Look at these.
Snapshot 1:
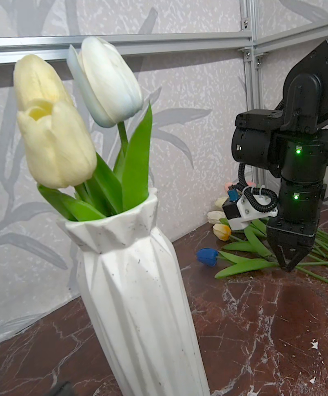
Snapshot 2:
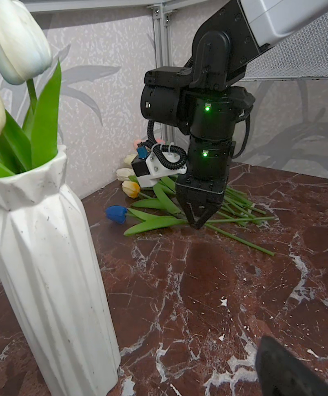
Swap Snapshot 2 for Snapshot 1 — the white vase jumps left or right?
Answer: right
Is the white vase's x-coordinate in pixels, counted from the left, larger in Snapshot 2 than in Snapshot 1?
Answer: no
